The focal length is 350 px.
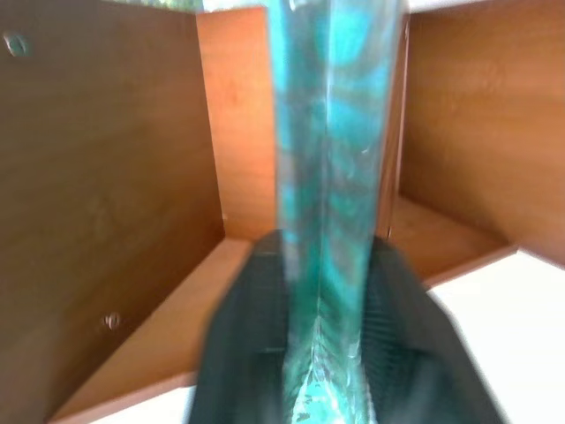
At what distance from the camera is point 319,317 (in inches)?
3.24

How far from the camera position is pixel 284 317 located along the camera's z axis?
64mm

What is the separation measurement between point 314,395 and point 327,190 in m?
0.061

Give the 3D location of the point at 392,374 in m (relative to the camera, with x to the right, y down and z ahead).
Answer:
(0.020, 0.029, 0.063)

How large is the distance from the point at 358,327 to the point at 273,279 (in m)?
0.021

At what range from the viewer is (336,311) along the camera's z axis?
0.075m

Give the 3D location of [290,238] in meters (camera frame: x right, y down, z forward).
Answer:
(0.002, 0.005, 0.070)

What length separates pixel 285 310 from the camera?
65 millimetres

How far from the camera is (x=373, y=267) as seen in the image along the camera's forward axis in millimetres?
70

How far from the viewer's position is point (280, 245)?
0.234 ft

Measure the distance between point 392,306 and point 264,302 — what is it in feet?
0.077

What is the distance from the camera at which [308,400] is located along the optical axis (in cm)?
9.6

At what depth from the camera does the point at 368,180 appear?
0.066 metres

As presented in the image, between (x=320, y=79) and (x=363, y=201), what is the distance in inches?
0.95

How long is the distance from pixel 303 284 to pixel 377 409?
0.096 ft

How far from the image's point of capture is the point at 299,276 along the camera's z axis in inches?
2.91

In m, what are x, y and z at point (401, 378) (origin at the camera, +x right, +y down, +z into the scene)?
(0.021, 0.030, 0.062)
